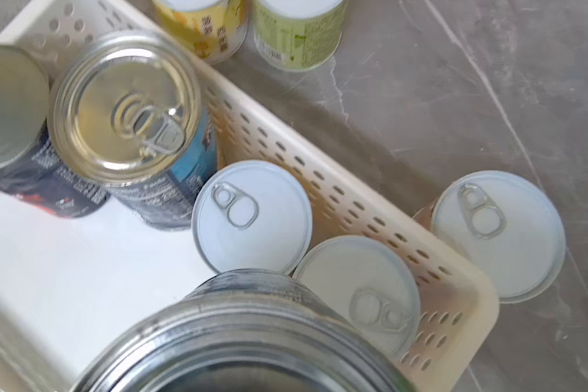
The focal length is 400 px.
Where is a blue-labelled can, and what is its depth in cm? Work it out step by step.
Location: (128, 119)
Opposite edges: (101, 185), (190, 61)
Span in the image = sqrt((190 - 101)**2 + (185 - 61)**2) = 153 px
Actual span ~ 8.0 cm
Distance = focal length * actual span / span in the image = 400 * 8.0 / 153 = 20.9 cm
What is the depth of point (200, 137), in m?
0.222
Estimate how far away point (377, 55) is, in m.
0.338
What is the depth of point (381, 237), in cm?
25.0
